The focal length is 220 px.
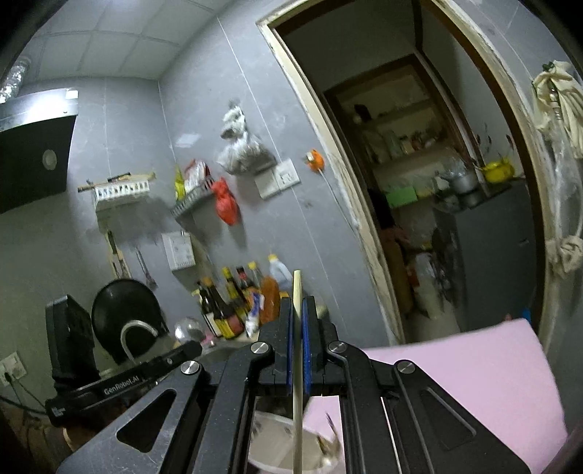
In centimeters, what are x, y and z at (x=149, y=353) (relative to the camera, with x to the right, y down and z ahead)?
(-58.4, 43.6, 70.0)

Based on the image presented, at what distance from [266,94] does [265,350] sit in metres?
0.885

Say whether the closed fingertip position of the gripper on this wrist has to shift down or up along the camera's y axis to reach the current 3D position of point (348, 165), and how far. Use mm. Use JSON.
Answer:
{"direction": "up", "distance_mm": 306}

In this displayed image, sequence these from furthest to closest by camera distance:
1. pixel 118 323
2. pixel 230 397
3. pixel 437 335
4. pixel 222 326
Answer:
1. pixel 437 335
2. pixel 222 326
3. pixel 118 323
4. pixel 230 397

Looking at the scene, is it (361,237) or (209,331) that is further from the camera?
(209,331)

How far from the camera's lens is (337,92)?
5.451 feet

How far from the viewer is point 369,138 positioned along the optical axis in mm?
1729

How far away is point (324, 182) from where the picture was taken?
71.8 cm

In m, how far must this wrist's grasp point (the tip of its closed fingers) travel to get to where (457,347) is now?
0.426

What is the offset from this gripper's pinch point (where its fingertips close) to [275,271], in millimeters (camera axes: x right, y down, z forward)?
(-66, 55, 687)

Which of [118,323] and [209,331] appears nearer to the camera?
[118,323]

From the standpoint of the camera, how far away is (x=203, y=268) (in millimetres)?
1047

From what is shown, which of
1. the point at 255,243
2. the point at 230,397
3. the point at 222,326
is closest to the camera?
the point at 230,397

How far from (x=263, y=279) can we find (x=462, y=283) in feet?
3.359

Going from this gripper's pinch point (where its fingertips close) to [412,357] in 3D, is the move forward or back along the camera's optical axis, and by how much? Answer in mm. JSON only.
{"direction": "forward", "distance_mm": 247}

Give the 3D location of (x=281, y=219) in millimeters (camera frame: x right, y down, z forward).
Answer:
(-43, -99, 830)

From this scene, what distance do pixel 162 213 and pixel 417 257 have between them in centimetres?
169.9

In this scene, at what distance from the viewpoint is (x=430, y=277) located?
142.1 cm

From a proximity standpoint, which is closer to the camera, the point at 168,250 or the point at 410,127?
the point at 168,250

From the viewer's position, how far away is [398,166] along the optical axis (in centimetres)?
172.2

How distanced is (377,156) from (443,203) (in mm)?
796

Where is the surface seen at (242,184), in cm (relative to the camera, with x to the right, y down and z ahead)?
(-20.5, -24.8, 86.8)

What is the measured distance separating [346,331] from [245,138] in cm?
82.6

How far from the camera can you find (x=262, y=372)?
0.241 feet

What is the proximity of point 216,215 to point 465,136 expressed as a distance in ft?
6.110

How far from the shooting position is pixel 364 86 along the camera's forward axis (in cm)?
157.9

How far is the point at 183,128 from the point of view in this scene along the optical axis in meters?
0.955
